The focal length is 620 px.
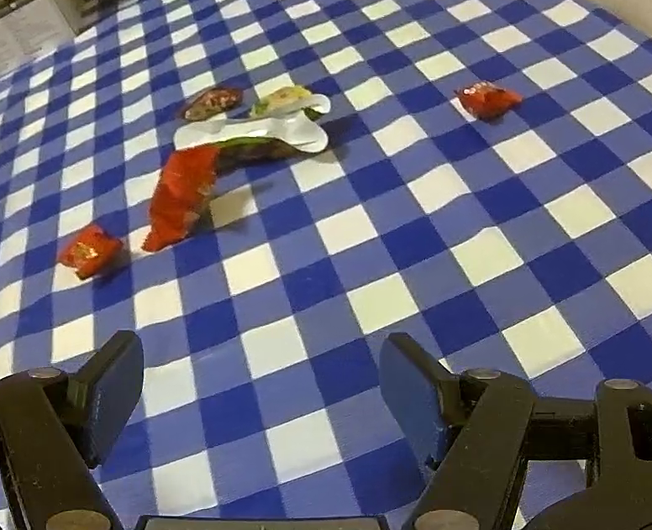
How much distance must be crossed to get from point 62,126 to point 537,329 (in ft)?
1.440

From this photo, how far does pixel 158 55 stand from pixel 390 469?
1.493 feet

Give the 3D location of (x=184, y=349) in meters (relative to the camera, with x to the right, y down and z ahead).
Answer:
(-0.071, 0.044, 0.311)

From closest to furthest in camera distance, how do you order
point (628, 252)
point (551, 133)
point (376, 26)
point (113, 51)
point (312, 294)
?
point (628, 252)
point (312, 294)
point (551, 133)
point (376, 26)
point (113, 51)

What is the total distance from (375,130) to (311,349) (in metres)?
0.161

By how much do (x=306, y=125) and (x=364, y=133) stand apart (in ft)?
0.130

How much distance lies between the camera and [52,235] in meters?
0.408

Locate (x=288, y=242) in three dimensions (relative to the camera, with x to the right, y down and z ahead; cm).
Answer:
(-2.0, -1.2, 34.4)

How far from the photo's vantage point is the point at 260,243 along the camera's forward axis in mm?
350

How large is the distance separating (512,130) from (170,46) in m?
0.355

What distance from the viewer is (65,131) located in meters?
0.508

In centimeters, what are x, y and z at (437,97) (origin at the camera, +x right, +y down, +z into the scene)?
(7.4, -10.8, 39.5)

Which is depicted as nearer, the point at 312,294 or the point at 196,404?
the point at 196,404

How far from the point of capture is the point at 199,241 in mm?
362

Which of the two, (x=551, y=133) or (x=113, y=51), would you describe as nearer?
(x=551, y=133)

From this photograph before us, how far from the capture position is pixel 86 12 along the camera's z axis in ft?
2.273

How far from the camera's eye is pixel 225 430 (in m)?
0.273

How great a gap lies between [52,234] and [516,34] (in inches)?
14.19

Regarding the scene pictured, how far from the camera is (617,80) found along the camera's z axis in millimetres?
356

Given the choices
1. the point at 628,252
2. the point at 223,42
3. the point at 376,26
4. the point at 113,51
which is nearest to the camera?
the point at 628,252

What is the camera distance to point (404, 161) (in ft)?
1.190

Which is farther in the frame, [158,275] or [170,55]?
[170,55]

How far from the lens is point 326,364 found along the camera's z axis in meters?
0.284
